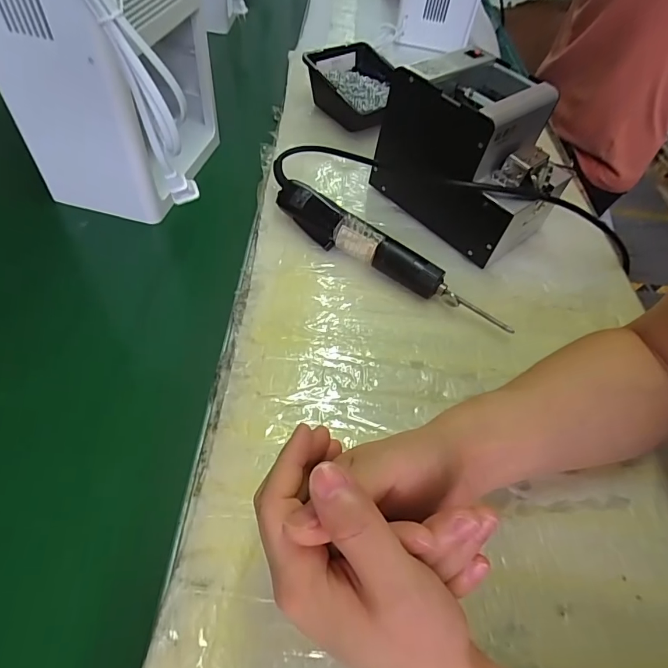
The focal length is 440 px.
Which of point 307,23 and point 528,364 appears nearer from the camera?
point 528,364

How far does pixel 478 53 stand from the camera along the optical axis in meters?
0.471

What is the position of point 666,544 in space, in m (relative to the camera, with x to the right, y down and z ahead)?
(0.249, 0.157, 0.327)

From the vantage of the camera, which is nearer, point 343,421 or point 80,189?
point 343,421

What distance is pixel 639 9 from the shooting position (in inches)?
27.63

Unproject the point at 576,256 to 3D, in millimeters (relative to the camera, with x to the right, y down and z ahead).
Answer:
(288, -92, 521)

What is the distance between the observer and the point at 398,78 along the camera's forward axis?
0.435 meters

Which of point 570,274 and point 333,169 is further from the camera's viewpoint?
point 333,169

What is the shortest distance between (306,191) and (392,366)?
20.8cm

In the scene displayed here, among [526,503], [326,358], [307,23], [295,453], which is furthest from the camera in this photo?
[307,23]

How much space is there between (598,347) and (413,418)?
0.515 feet

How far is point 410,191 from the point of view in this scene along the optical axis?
0.508 meters

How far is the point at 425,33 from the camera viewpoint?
80.2cm

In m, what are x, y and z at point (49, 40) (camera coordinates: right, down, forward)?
(-0.235, -0.243, 0.363)

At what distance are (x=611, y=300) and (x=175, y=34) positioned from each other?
564mm

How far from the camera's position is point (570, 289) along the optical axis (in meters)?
0.485

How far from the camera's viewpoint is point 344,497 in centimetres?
18.4

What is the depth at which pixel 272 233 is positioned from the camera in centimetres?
47.9

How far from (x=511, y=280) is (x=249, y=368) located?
0.979 feet

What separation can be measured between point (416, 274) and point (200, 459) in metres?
0.257

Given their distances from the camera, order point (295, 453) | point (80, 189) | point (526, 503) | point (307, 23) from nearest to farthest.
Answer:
point (295, 453), point (526, 503), point (80, 189), point (307, 23)

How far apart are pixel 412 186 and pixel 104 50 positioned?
0.319 metres

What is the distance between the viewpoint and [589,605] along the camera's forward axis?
0.970 ft
